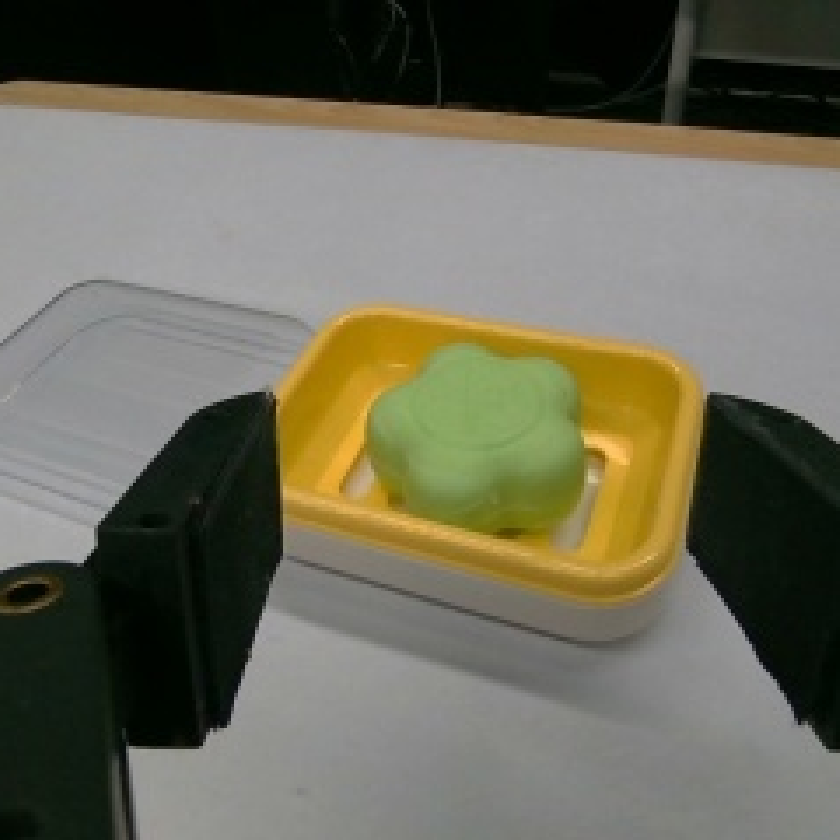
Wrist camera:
How much jaw opening does the soap require, in inches? Return JSON. Answer: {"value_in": 2.5}
Say which is nearer to the lens: the dish or the lid. Return JSON. Answer: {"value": "dish"}
How far is the lid at (x=120, y=397) located from the soap at (x=477, y=432), in inches? Return JSON. Answer: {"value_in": 6.6}
